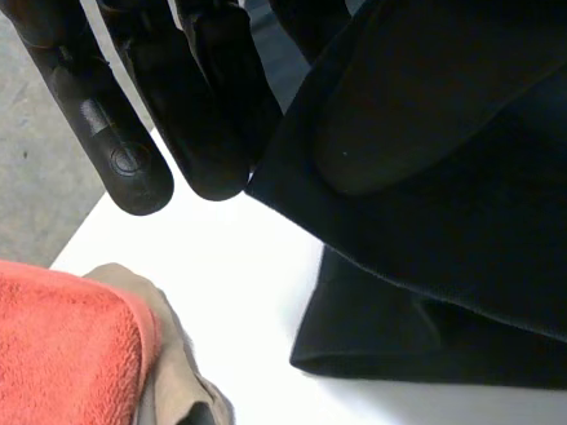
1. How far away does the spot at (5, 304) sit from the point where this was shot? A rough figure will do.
about 28 cm
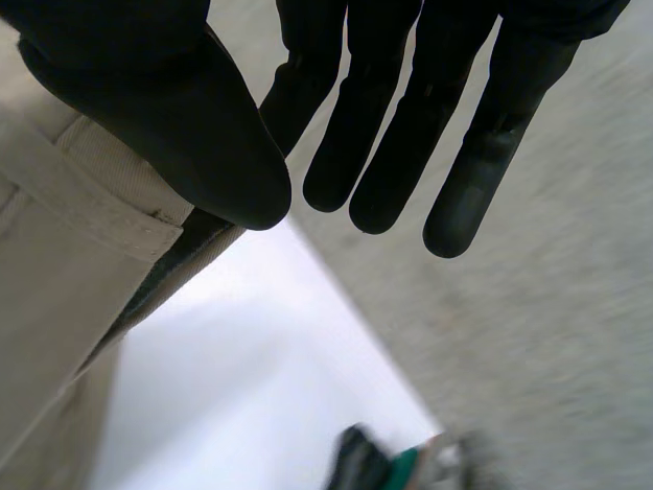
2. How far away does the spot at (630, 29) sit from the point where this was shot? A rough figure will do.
about 54 cm
